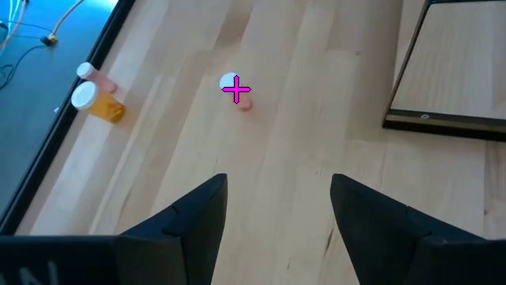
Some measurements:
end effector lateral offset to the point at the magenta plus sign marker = Left: 0.04 m
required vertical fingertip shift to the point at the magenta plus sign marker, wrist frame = Up: 0.01 m
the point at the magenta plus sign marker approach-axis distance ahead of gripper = 0.23 m
